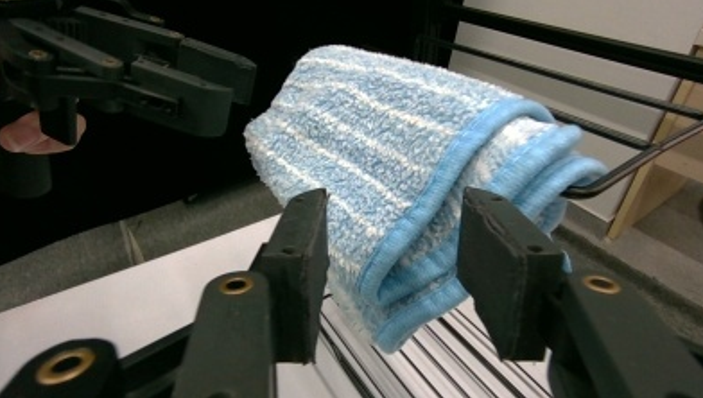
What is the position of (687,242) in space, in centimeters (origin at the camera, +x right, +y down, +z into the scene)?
(119.9, 15.7, 135.0)

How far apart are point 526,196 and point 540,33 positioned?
42.53 inches

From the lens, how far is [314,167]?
17.0 centimetres

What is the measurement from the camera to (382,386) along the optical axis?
0.342m

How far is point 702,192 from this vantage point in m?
1.581

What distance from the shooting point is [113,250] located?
1.334m

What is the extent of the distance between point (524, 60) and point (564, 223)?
0.622m

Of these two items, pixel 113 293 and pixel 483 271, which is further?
pixel 113 293

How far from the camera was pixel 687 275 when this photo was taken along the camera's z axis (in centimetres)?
123.1

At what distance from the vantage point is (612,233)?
1.346 m

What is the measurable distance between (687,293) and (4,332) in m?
1.596

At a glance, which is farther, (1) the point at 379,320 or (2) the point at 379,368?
(2) the point at 379,368

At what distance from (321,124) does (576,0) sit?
4.412 feet

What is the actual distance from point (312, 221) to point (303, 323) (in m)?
0.022

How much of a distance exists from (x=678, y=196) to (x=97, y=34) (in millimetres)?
2016

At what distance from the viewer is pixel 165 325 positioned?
0.395m

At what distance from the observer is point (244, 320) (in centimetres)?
6.1

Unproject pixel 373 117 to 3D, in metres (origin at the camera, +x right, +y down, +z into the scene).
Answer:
(0.009, -0.033, 0.160)

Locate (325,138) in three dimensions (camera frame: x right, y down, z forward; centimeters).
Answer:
(-1.1, -2.7, 17.3)

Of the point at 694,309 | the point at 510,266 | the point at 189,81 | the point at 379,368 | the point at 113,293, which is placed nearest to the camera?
the point at 510,266

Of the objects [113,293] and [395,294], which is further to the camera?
[113,293]

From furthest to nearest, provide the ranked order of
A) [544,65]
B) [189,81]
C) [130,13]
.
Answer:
[544,65] > [130,13] > [189,81]

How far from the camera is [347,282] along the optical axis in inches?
5.48
